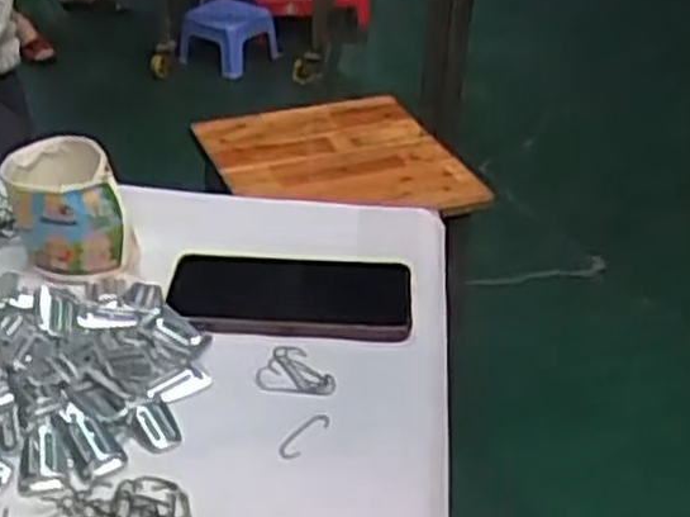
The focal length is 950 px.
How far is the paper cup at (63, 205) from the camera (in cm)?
68.8
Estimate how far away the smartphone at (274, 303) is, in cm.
65.7
